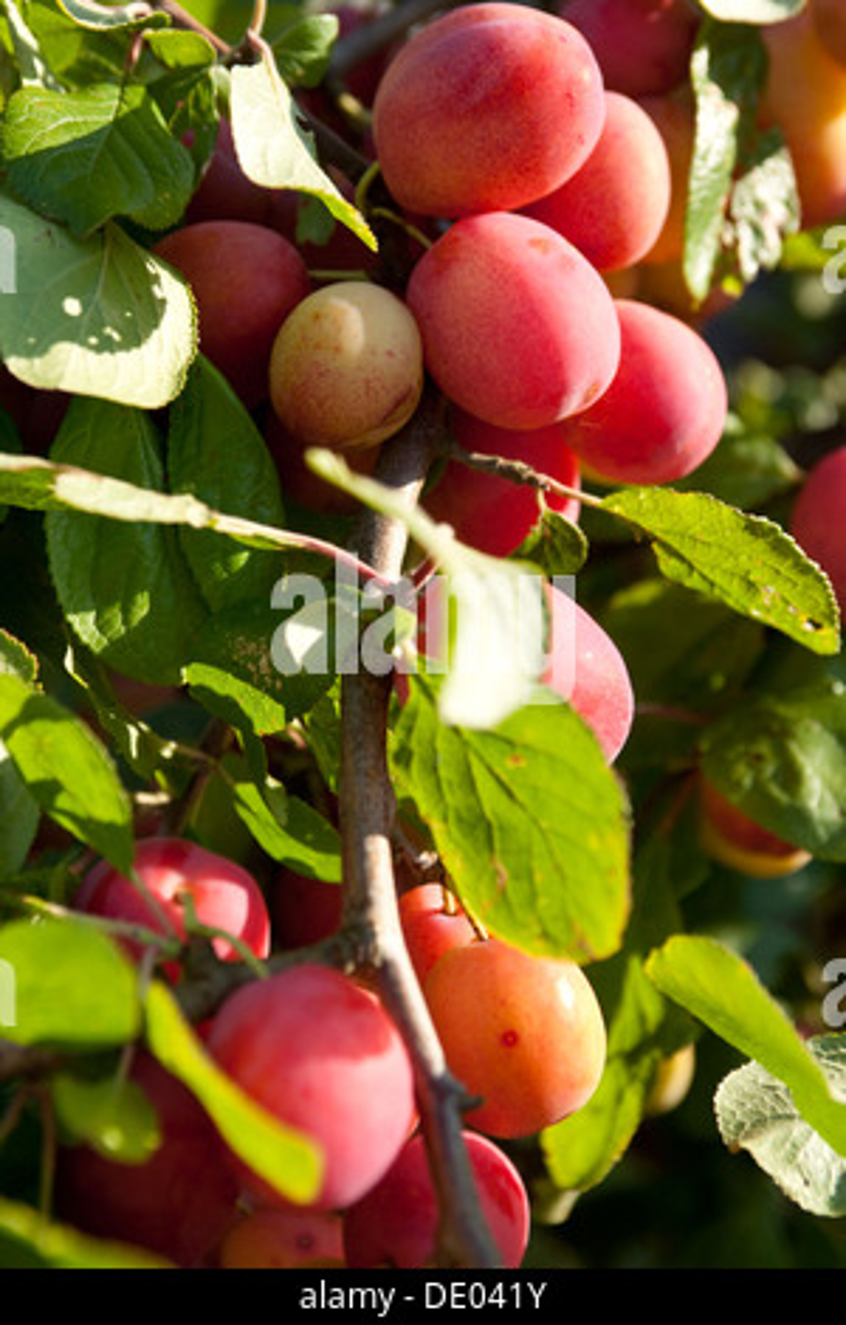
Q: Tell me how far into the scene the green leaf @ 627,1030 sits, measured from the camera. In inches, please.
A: 21.2 inches
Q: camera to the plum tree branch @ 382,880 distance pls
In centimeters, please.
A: 39.1 centimeters
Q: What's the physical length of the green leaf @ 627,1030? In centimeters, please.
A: 8.3 centimeters
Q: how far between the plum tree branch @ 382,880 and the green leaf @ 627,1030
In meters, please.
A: 0.164 meters
